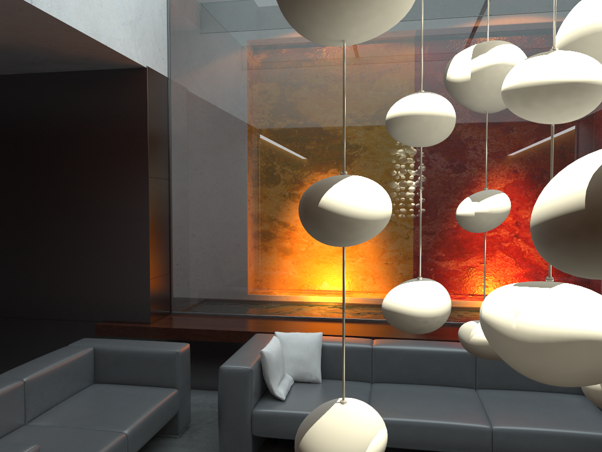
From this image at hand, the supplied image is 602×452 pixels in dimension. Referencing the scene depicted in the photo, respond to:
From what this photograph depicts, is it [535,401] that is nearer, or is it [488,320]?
[488,320]

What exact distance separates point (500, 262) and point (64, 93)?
14.5 feet

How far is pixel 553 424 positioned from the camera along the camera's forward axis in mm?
3172

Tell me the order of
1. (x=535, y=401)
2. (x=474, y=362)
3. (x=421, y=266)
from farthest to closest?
(x=421, y=266)
(x=474, y=362)
(x=535, y=401)

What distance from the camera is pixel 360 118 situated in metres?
4.98

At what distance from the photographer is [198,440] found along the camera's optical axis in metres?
3.83

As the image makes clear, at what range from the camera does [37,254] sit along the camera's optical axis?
5109 millimetres

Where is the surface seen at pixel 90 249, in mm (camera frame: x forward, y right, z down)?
(5006, -2018, 229)

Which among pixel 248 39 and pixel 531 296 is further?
pixel 248 39

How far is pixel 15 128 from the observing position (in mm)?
5099

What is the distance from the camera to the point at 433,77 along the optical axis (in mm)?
4841

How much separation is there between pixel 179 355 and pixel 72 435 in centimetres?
95

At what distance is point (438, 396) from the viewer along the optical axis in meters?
3.62

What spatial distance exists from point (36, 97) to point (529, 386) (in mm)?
5011

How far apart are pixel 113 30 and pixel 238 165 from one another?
164 cm

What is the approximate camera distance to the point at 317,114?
5.05 meters

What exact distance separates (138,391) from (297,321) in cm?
176

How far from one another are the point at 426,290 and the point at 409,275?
4483mm

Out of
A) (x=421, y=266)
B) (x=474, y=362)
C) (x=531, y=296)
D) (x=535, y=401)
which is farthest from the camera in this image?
(x=421, y=266)

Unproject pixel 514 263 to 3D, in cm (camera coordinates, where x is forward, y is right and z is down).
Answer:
(478, 196, 34)

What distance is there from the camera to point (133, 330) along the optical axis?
4855mm

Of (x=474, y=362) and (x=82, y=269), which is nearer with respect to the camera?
(x=474, y=362)

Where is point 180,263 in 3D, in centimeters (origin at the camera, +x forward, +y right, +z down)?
(536, -124, 39)
